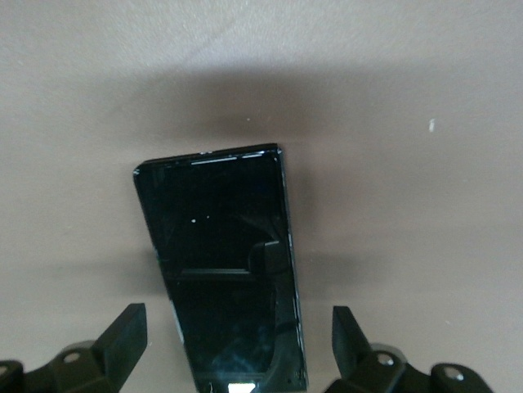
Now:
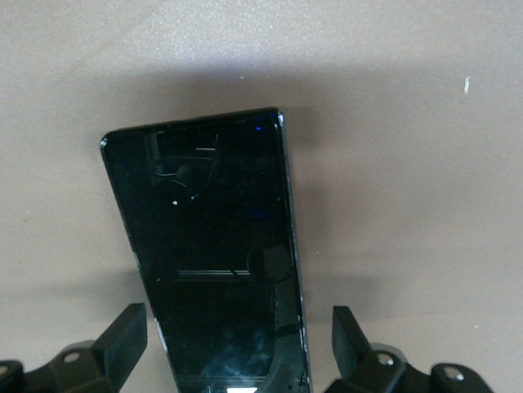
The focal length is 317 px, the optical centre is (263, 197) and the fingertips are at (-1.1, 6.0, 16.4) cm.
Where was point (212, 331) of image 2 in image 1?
[223, 325]
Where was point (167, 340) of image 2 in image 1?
[184, 332]
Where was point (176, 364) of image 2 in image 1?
[192, 355]
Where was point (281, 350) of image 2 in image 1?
[281, 344]
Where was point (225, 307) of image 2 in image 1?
[233, 305]
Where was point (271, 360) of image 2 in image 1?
[273, 352]
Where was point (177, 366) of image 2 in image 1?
[192, 356]
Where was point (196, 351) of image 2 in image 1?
[209, 343]
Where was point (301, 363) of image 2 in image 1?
[299, 357]
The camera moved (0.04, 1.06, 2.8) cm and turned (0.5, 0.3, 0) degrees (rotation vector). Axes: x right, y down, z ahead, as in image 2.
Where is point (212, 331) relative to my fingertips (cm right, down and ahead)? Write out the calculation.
Match in image 1: (223, 325)
Lens distortion: small
Without the rotation = (223, 325) rotated by (-0.5, -0.3, 0) degrees = (221, 328)
Disparity in x = 221 - 212 = 9 px, too small to triangulate
Estimated depth ~ 15.4 cm
Right of the camera = (x - centre x) * depth / focal length = (212 - 263) * 15.4 / 317 = -2.5 cm
Down from the camera = (y - centre y) * depth / focal length = (331 - 197) * 15.4 / 317 = 6.5 cm
From the fingertips = (right, down, depth) - fingertips = (-2.5, 6.5, 15.4) - (-1.1, 6.0, 16.4) = (-1.4, 0.5, -1.0) cm
Would the fingertips close on that exact spot? yes
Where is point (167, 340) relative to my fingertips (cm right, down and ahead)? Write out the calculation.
Match in image 1: (184, 332)
Lens distortion: small
Without the rotation = (184, 332) rotated by (-0.5, -0.3, 0) degrees = (182, 335)
Disparity in x = 182 - 167 = 15 px
Pixels from centre = 182 - 263 = -81 px
Depth = (focal length * move right - pixels from centre * move ahead) / disparity = (317 * 0.04 - (-81) * 2.8) / 15 = (12.68 - (-226.8)) / 15 = 239.48 / 15 = 16.0 cm
Right of the camera = (x - centre x) * depth / focal length = (167 - 263) * 16.0 / 317 = -4.8 cm
Down from the camera = (y - centre y) * depth / focal length = (340 - 197) * 16.0 / 317 = 7.2 cm
From the fingertips = (right, down, depth) - fingertips = (-4.8, 7.2, 16.0) - (-1.1, 6.0, 16.4) = (-3.7, 1.2, -0.4) cm
Would the fingertips close on that exact spot? maybe
